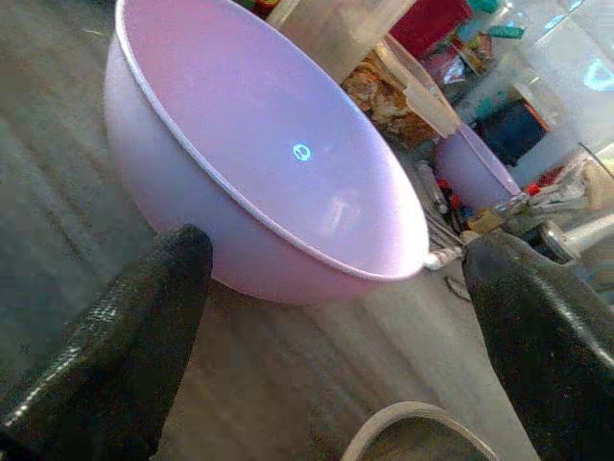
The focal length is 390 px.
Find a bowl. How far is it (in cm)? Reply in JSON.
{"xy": [237, 141], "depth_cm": 19.8}
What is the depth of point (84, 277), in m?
0.119
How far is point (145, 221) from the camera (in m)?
0.147
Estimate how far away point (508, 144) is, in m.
0.556
